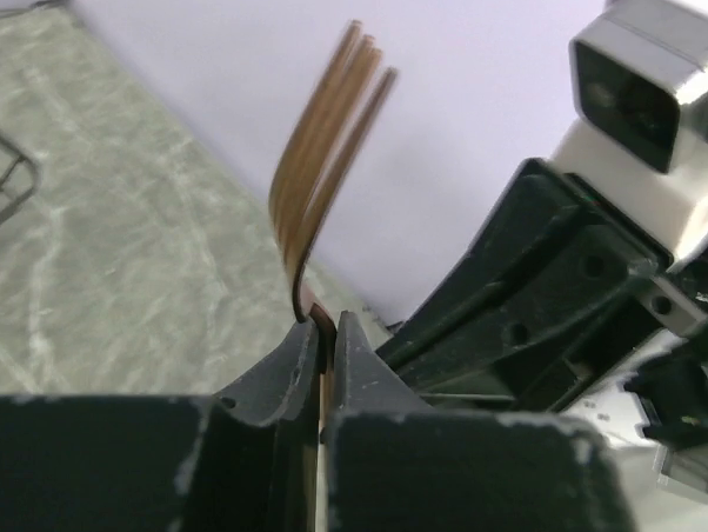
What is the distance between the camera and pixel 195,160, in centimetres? 64.8 cm
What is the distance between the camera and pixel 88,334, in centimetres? 42.7 cm
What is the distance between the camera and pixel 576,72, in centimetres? 15.1 cm
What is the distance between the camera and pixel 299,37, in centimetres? 60.1 cm
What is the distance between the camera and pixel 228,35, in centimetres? 61.2 cm
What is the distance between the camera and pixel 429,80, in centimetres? 61.1 cm
